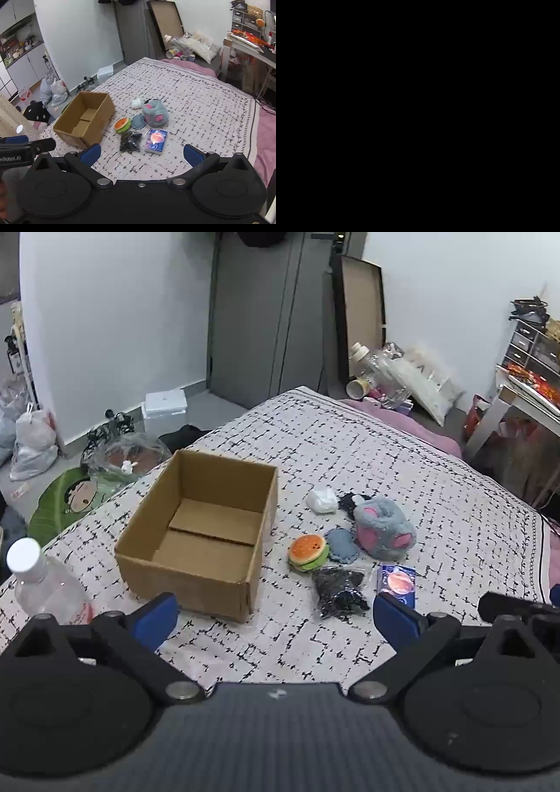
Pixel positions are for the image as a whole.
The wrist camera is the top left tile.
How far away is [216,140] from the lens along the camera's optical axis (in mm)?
353

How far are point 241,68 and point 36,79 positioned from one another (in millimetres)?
2935

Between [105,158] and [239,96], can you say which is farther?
[239,96]

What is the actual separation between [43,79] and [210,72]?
70.24 inches

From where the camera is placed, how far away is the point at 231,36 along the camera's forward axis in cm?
45.0

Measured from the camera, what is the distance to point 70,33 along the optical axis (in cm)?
106.2

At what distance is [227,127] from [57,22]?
5.469ft

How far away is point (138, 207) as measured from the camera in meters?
0.041

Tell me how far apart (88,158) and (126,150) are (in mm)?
281

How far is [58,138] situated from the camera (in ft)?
1.453

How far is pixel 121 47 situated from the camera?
1638 mm

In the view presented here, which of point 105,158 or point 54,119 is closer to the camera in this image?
point 105,158

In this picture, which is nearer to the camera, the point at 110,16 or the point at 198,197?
the point at 198,197

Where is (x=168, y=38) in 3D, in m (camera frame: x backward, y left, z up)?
(-0.762, -0.179, 0.511)

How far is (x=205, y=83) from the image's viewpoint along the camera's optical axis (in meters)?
0.546

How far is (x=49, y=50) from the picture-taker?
1.039 meters

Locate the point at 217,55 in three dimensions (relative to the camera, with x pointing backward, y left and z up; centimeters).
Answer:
(-82.4, -60.4, 45.9)
